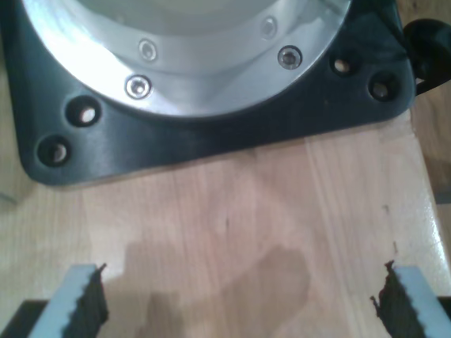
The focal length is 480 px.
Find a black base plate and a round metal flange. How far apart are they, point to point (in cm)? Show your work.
Black base plate: pixel (127, 140), depth ≈ 17.6 cm
Round metal flange: pixel (218, 72), depth ≈ 16.7 cm
Offset across the image ≈ 4.1 cm
Depth offset = 17.6 − 16.7 = 0.9 cm
Distance = √(offset across the image² + depth offset²) = √(4.1² + 0.9²) = 4.2 cm
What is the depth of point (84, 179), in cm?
17.4
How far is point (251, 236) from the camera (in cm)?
17.7
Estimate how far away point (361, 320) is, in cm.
17.6
